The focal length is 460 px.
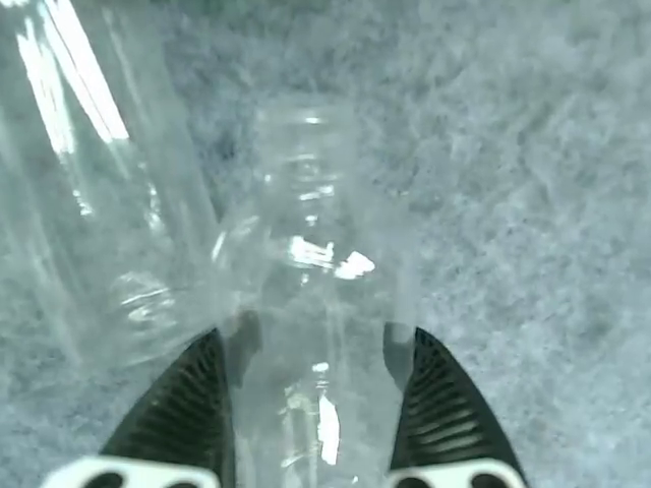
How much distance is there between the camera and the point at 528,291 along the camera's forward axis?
0.429ft

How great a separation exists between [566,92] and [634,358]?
0.082 m

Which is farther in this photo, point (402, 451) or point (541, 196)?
point (541, 196)

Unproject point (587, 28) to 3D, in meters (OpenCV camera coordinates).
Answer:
(0.060, -0.052, 0.111)

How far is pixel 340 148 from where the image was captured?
11.5 cm

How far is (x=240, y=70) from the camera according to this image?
11.4 cm

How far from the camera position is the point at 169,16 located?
0.362 feet

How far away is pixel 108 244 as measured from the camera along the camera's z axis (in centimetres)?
12.7

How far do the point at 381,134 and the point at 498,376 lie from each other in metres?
0.081

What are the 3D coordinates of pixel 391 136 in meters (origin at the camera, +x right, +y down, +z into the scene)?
(0.014, -0.028, 0.118)

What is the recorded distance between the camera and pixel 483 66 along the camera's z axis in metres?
0.113

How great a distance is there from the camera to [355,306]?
123 millimetres

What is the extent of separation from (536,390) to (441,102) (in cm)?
9.2

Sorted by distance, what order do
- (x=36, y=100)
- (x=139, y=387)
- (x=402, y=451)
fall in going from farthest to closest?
(x=139, y=387) > (x=36, y=100) > (x=402, y=451)

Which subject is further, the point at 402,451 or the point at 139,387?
the point at 139,387

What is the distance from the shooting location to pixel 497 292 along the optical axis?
0.131m

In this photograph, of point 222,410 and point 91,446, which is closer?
point 222,410

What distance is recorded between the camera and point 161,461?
3.07 inches

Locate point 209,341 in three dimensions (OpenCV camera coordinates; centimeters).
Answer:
(-3.1, 2.3, 11.0)

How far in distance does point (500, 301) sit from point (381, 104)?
0.065m

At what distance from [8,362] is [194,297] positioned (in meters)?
0.061

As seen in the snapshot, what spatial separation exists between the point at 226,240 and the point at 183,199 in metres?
0.016

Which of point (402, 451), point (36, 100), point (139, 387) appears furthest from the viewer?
point (139, 387)
